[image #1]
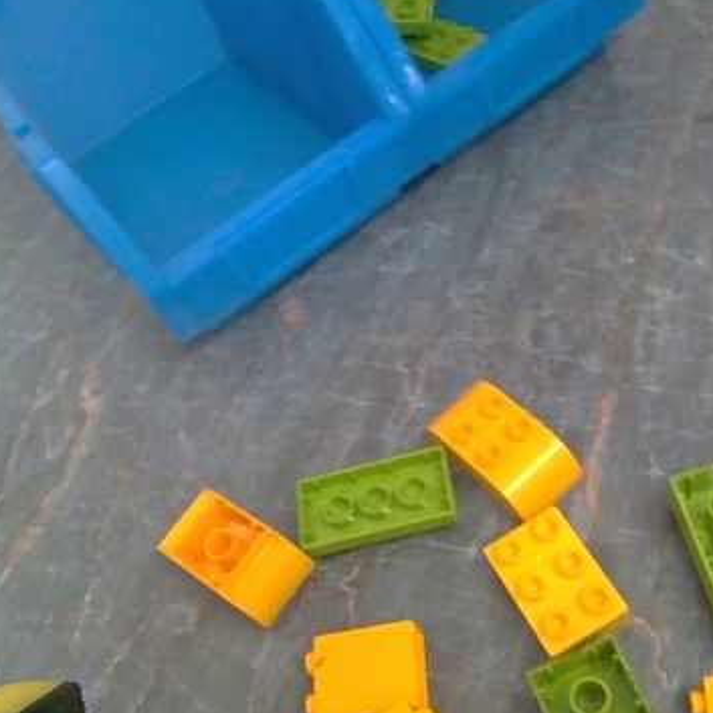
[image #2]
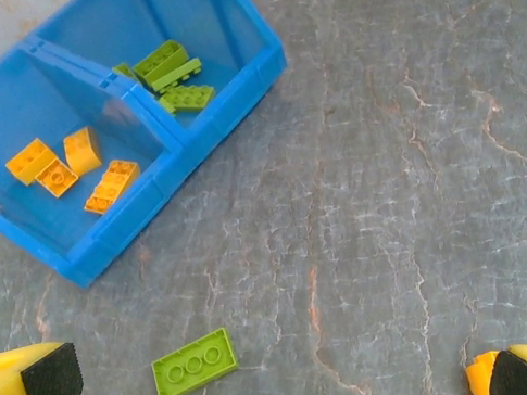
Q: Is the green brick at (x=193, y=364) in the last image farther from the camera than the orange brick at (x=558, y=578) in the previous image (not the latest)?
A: yep
